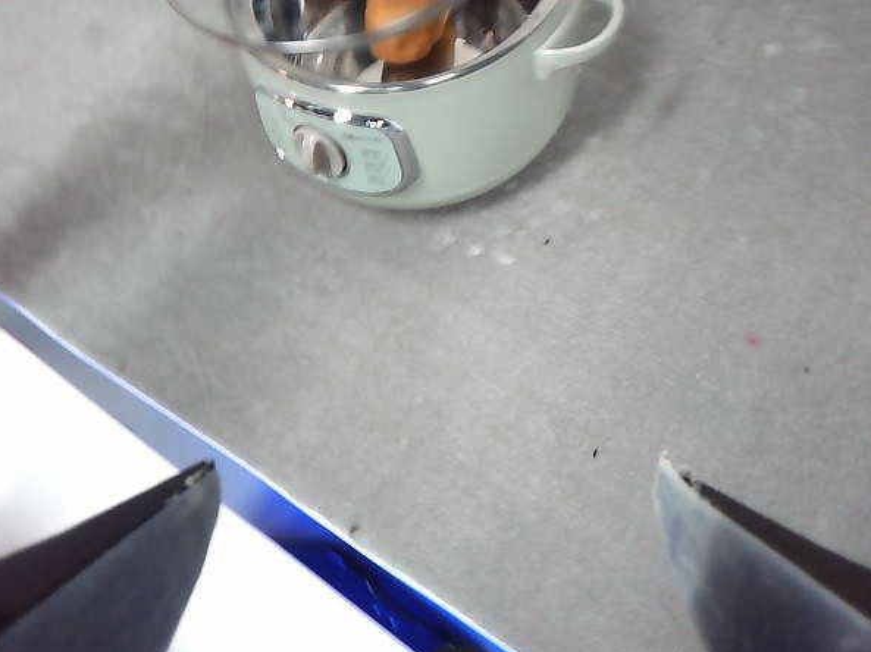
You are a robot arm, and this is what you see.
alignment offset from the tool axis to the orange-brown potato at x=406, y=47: left by 3 cm; up by 10 cm
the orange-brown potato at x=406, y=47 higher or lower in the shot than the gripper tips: higher
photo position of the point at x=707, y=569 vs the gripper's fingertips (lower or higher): lower
